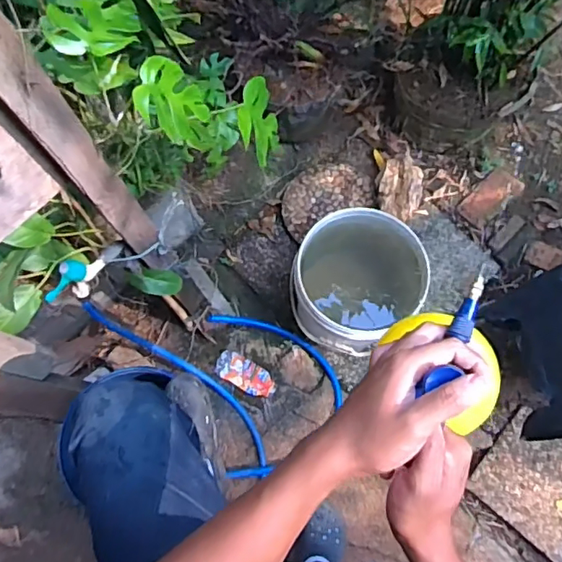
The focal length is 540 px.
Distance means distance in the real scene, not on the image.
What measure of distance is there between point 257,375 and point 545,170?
1.109m

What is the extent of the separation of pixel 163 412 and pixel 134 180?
615 mm

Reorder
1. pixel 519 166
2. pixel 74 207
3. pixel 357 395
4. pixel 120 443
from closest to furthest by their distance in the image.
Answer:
1. pixel 357 395
2. pixel 120 443
3. pixel 74 207
4. pixel 519 166

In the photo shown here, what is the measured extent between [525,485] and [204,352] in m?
0.907

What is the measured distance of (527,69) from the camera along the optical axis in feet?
4.809

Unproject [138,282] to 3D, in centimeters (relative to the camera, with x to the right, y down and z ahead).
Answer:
(-29.3, 0.4, 110.9)

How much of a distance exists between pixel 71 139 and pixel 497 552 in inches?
52.65

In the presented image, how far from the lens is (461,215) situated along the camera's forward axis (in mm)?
1610

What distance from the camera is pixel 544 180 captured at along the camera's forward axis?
1.688 meters

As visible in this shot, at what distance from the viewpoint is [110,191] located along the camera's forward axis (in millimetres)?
852

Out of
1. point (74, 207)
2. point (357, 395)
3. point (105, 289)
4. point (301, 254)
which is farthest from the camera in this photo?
point (105, 289)

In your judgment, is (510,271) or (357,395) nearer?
(357,395)

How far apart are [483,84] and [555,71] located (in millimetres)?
523

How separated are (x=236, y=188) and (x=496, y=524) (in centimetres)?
116.6

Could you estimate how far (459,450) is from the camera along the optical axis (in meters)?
0.440

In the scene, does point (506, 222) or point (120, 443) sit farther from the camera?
point (506, 222)

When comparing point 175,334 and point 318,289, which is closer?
point 175,334

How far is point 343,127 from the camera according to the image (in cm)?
174.0

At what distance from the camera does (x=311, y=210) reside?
63.64 inches

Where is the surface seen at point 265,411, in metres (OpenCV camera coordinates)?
(-0.041, 0.348, 1.443)

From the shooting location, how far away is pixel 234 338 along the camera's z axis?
150.2 centimetres

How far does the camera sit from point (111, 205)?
87.3cm

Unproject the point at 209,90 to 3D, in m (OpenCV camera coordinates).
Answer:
(-0.186, -0.497, 1.411)
